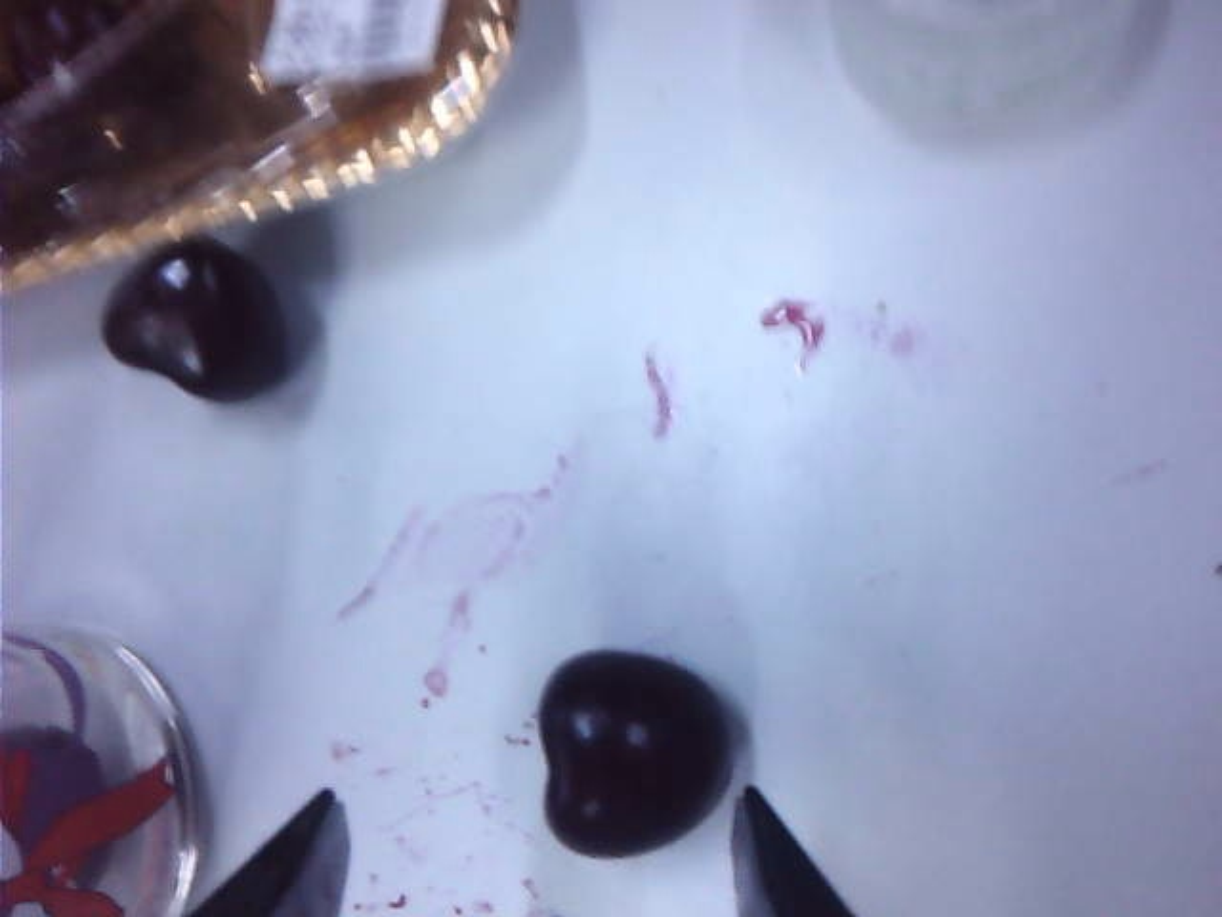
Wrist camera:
Tell me if the cherry is wider than 0.5 inches. yep
Range to the cherry in inches? Roughly is fine. 5 inches
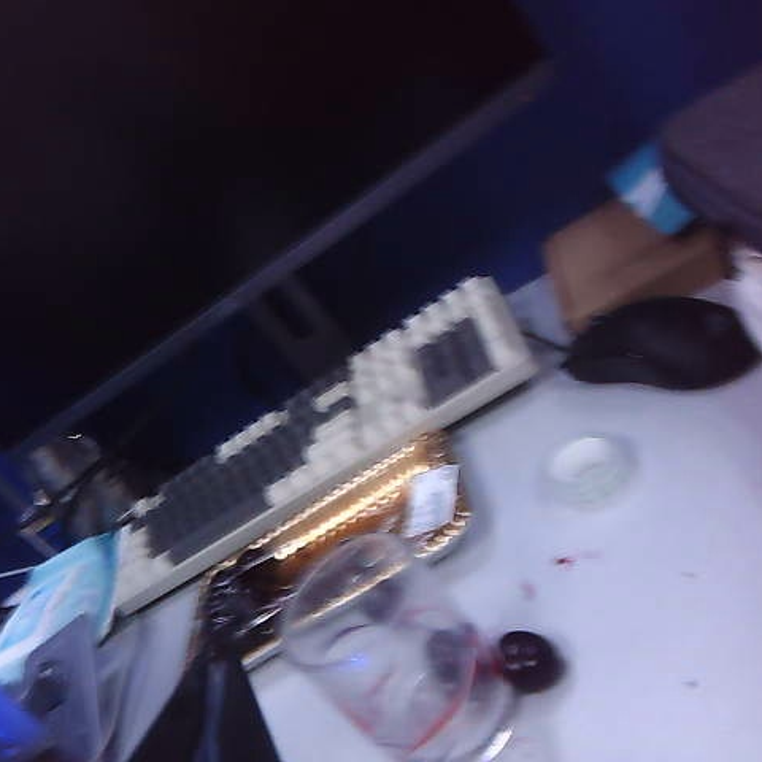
Range to the cherry in inches? Roughly is fine. 13 inches
